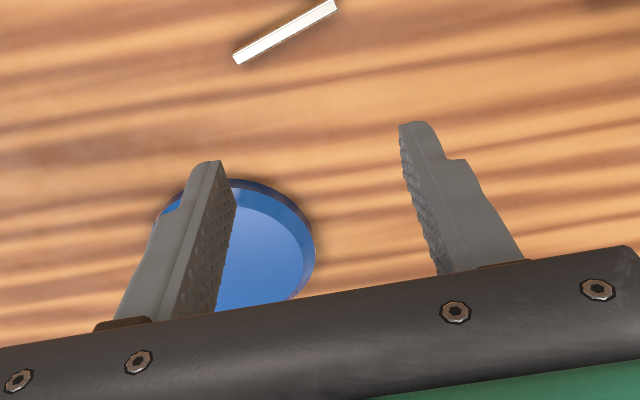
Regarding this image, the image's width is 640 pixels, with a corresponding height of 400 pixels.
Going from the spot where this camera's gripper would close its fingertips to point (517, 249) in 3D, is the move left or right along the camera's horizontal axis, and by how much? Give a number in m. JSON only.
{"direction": "right", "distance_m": 0.043}

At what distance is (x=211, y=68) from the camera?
254 millimetres

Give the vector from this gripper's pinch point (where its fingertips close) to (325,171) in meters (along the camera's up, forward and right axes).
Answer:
(0.006, 0.128, 0.006)

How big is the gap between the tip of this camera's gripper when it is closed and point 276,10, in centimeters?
11.5

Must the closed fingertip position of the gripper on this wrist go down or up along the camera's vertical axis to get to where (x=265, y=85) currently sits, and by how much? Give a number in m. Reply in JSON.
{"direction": "up", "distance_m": 0.052}

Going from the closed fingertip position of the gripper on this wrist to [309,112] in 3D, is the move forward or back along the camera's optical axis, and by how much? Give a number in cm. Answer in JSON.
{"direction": "forward", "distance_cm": 10.6}

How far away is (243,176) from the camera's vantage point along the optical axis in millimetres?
292

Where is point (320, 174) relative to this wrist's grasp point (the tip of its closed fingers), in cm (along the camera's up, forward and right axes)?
(0.4, 12.9, 0.3)

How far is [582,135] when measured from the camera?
0.284 meters

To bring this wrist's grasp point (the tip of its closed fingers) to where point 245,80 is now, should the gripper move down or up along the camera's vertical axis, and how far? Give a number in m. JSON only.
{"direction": "up", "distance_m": 0.054}

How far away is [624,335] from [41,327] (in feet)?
1.312

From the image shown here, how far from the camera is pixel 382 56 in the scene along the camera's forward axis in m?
0.254

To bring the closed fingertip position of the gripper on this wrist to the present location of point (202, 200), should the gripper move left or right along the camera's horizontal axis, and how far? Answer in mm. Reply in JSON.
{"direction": "left", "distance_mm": 33}

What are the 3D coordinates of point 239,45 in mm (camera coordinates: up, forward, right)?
(81, 246, -42)

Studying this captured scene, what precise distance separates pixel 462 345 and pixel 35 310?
0.372m

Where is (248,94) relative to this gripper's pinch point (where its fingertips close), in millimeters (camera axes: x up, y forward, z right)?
(47, 99, -38)

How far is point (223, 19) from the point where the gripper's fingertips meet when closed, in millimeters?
121

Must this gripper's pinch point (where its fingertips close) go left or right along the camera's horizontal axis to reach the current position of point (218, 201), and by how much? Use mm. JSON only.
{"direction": "left", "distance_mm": 30}

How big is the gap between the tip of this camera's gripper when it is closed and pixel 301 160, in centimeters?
12.4
